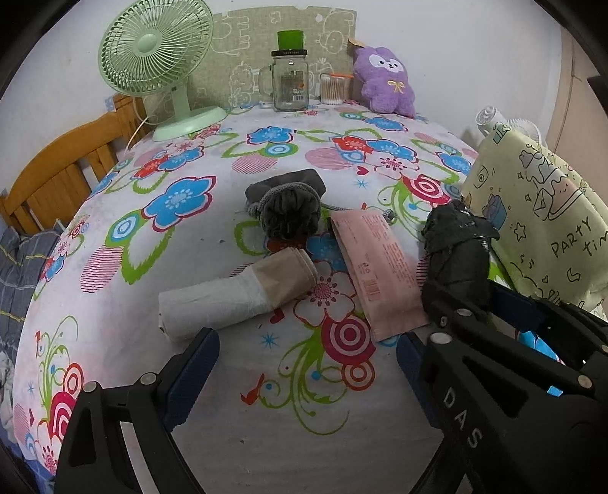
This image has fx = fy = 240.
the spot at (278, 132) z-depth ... 33.1 centimetres
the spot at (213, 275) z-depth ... 14.8 centimetres
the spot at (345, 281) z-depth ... 14.3 centimetres
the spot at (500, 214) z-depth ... 14.2 centimetres
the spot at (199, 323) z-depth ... 11.2 centimetres
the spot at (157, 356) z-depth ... 10.8 centimetres
